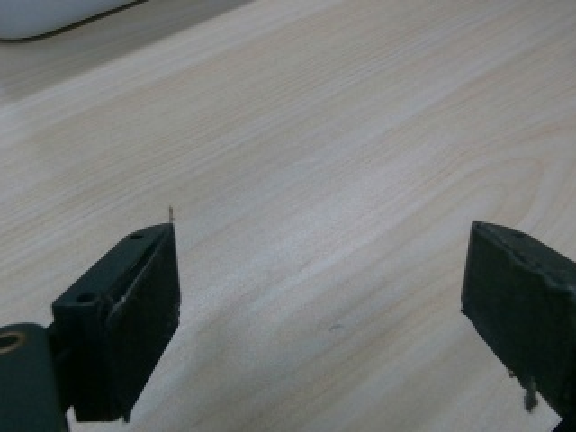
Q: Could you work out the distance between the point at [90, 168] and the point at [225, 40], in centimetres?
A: 8.9
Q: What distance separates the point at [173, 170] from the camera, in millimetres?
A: 149
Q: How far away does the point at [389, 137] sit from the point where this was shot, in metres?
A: 0.161
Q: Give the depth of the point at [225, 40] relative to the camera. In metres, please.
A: 0.187
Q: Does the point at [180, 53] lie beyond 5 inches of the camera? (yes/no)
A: yes
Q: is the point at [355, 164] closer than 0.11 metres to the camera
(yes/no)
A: no
